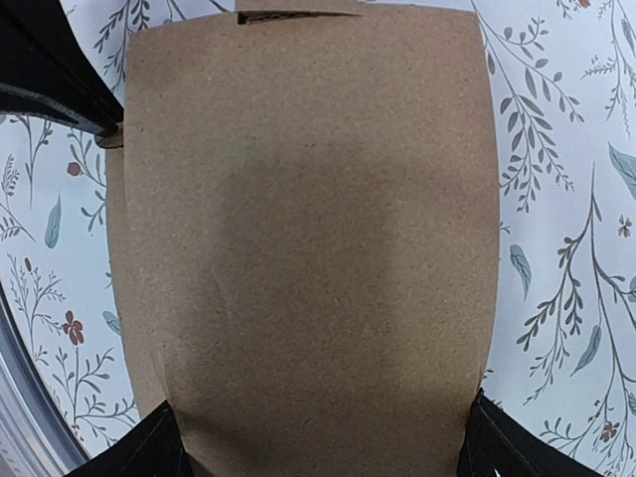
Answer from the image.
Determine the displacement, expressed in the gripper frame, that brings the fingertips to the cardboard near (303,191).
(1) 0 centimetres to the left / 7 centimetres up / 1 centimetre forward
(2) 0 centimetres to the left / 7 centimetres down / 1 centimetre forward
1
